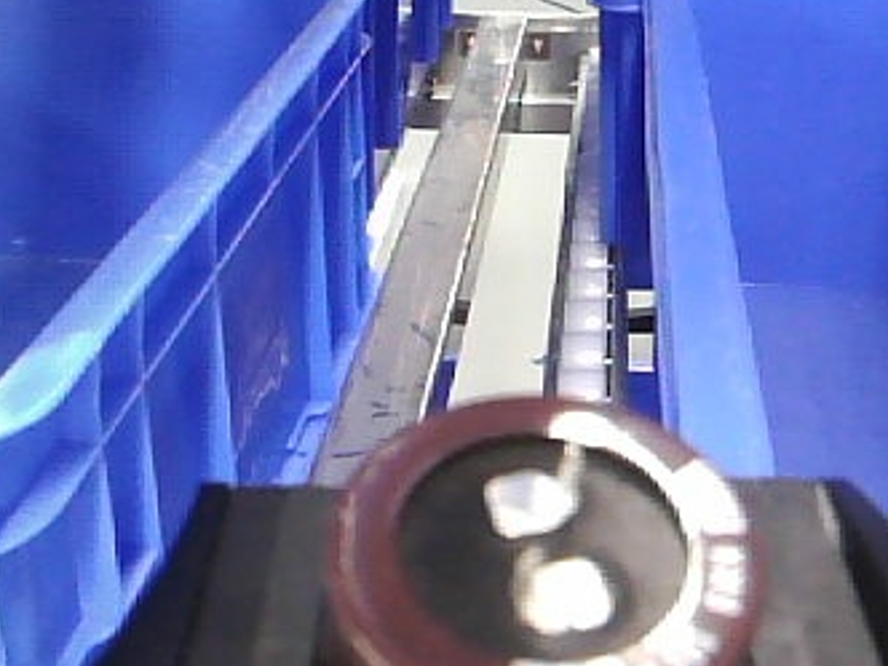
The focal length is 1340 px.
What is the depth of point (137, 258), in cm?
31.6
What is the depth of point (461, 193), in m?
0.728
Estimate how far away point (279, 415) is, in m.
0.489
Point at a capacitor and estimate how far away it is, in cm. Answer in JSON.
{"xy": [549, 568], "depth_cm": 8.6}
